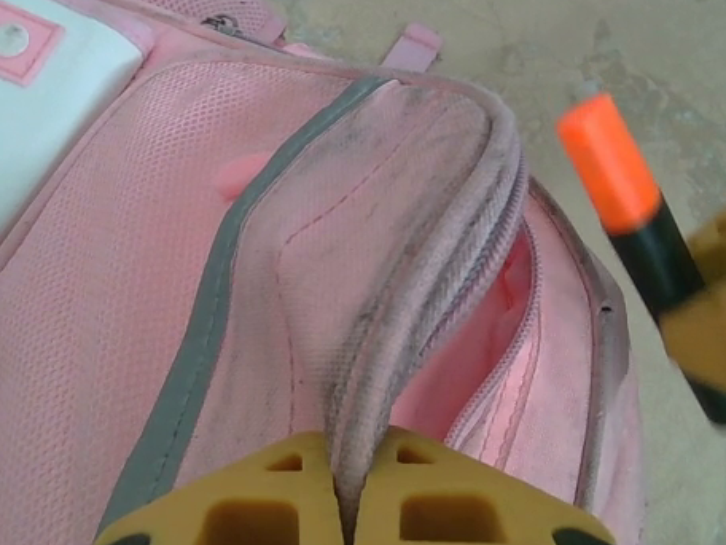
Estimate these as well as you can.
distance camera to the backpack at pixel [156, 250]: 194 mm
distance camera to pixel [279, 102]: 221 mm
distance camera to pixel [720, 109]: 483 mm
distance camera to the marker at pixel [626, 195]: 160 mm
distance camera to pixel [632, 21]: 491 mm
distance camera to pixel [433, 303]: 91 mm
